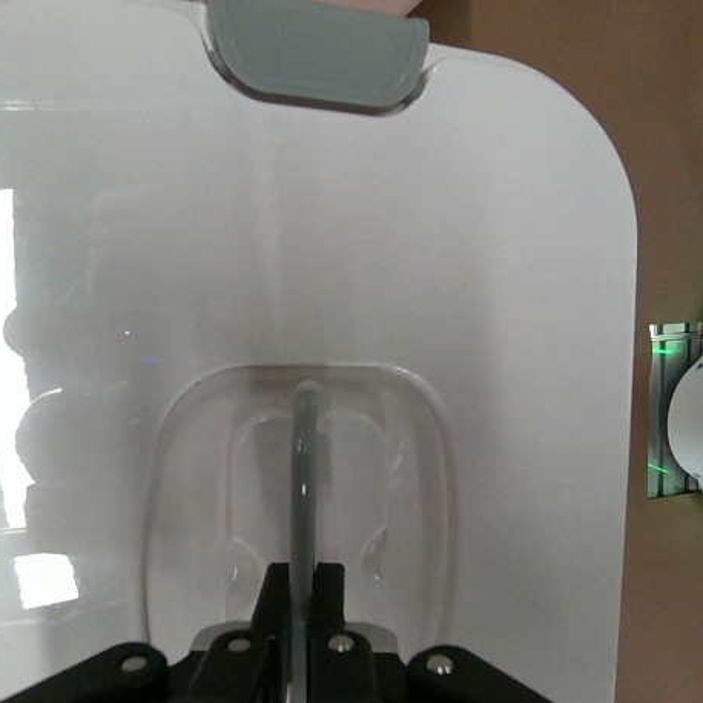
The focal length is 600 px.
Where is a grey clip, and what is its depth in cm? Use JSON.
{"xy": [303, 52], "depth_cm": 18.3}
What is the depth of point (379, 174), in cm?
19.5
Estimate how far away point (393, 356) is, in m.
0.208
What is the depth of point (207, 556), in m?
0.191
